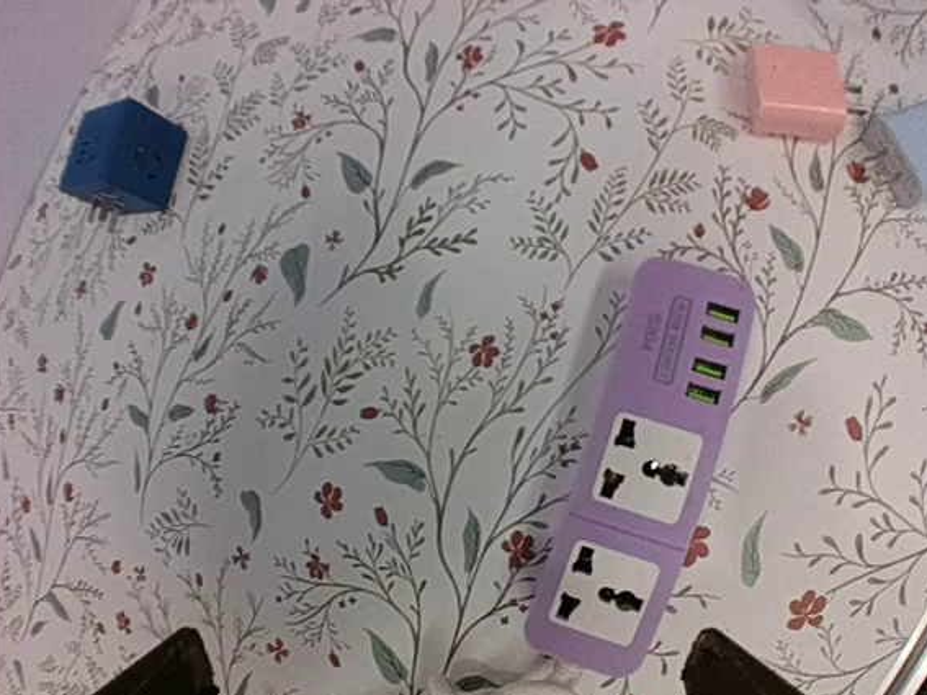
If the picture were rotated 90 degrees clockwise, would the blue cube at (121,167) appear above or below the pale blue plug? above
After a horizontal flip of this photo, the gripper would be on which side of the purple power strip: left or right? right
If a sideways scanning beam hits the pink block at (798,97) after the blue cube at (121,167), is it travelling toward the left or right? right
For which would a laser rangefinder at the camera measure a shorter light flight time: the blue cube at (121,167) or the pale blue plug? the pale blue plug
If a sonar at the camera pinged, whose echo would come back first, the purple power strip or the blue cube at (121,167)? the purple power strip
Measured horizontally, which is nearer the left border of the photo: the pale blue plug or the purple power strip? the purple power strip
